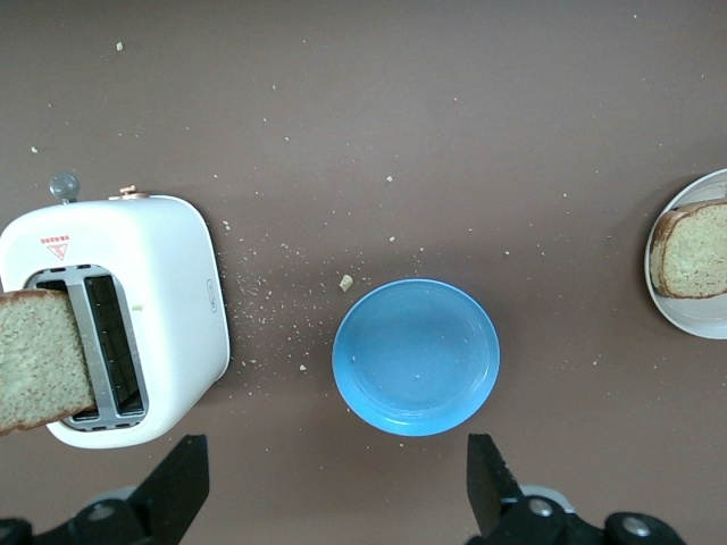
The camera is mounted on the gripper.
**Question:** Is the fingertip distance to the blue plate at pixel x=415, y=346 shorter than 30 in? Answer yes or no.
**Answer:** Yes

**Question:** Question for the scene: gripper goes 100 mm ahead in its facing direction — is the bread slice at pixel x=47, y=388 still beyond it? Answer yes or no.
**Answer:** Yes

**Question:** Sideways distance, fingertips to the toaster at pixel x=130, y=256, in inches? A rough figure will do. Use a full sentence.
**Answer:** The left/right displacement of the toaster at pixel x=130, y=256 relative to the tool tip is 7 in left.

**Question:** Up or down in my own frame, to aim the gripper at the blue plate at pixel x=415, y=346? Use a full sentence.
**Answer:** In the gripper's own frame, the vertical direction toward the blue plate at pixel x=415, y=346 is down.

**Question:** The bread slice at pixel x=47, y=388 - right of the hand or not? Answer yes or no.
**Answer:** No

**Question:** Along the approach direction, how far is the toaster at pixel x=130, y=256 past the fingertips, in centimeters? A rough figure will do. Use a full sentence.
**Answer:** The approach-axis offset between the TCP and the toaster at pixel x=130, y=256 is 21 cm.

